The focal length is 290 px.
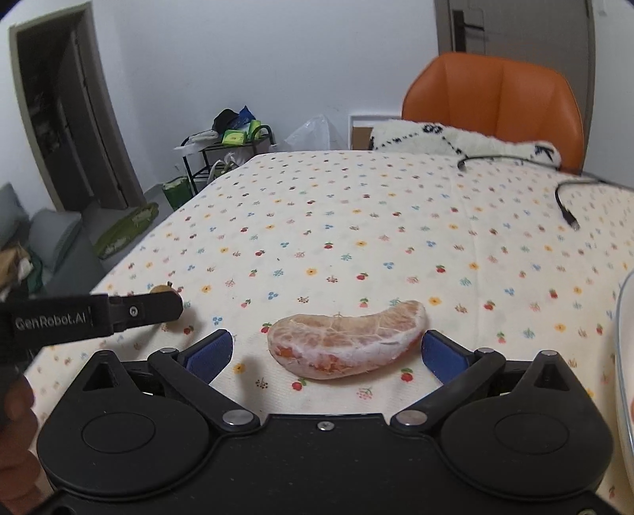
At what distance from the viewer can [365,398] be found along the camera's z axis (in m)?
0.133

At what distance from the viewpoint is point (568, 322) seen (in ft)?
0.458

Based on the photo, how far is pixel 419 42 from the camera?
1.102 m

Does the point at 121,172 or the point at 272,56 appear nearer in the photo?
the point at 272,56

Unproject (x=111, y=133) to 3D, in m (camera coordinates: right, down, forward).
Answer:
(-1.765, -1.058, 1.788)

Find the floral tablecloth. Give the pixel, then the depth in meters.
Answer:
(356, 221), 0.255 meters

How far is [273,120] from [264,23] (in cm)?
62.6

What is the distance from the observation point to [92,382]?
6.0cm

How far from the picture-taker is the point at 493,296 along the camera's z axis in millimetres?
169

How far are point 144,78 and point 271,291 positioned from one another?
245.2cm

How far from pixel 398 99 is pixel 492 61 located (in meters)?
0.857

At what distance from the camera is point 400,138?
0.636 metres

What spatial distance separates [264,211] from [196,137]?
5.534 ft

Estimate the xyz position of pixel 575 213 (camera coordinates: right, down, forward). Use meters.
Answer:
(0.264, -0.051, 0.227)

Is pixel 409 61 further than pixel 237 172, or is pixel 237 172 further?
pixel 409 61

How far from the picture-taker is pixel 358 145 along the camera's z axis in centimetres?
147.4

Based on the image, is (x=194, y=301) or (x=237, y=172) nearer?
(x=194, y=301)

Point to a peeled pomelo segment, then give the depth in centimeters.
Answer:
(346,340), 13.8 centimeters

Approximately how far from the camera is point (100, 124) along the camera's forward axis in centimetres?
174.4
